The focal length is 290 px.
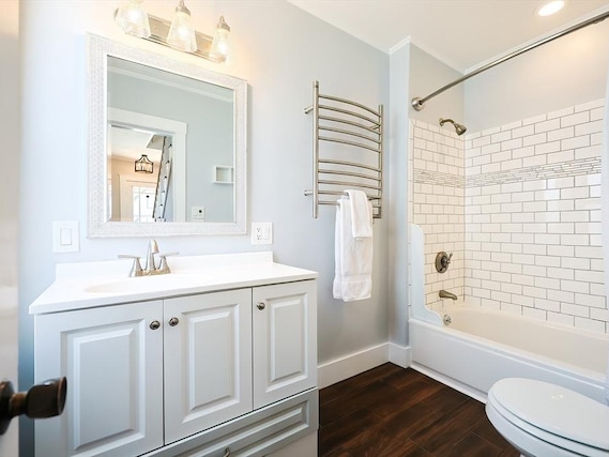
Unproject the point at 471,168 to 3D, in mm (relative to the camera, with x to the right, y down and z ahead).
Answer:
(1480, -528, 2469)

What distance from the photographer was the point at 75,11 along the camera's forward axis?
124 centimetres

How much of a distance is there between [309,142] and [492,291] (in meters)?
1.93

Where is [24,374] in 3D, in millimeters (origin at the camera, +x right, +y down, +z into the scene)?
(-1055, 550, 1132)

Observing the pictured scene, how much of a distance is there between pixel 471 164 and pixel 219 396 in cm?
256

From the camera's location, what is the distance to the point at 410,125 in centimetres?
211

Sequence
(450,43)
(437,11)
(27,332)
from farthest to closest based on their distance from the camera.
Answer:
(450,43), (437,11), (27,332)

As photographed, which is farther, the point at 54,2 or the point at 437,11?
the point at 437,11

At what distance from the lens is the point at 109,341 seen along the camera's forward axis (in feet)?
2.98

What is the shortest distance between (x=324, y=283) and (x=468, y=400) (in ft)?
3.67

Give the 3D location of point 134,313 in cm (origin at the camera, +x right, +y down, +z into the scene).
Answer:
(-54, 27, 94)

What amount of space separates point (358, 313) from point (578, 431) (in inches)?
50.4

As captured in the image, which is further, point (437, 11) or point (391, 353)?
point (391, 353)

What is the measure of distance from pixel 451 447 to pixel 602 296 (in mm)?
1403

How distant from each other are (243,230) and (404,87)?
1.62 m

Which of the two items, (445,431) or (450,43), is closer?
(445,431)

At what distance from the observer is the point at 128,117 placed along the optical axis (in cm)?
134

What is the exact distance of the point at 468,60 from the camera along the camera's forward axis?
2337 mm

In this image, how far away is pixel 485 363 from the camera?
1664mm

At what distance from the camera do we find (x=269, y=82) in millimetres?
1685

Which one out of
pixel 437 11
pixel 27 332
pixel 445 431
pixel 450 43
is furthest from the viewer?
pixel 450 43

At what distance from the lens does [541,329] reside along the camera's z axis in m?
1.99

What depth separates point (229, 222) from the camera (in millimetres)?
1560
